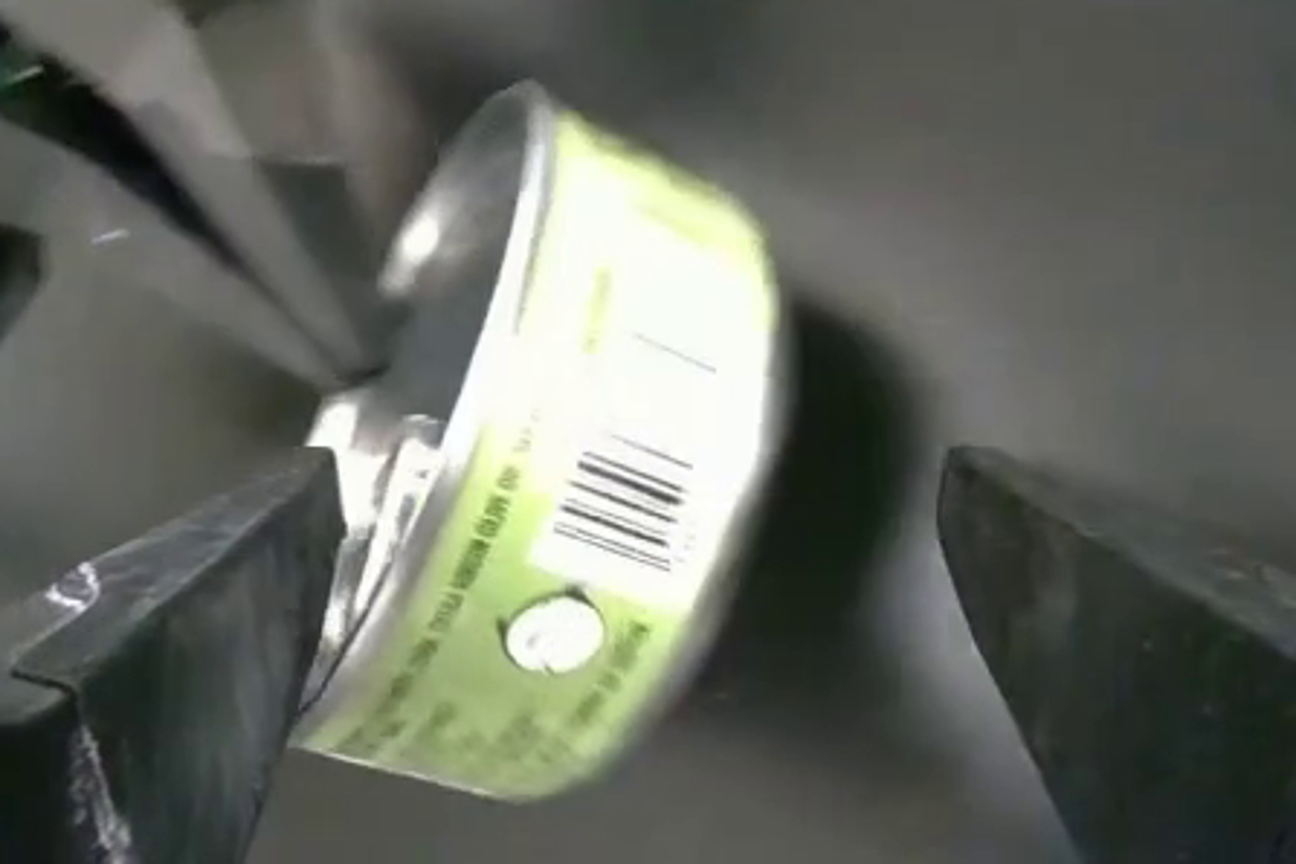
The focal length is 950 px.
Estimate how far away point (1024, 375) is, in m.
0.13
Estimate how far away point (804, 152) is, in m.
0.15
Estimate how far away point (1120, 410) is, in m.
0.12
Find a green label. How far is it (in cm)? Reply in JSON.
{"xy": [497, 705], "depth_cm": 10.8}
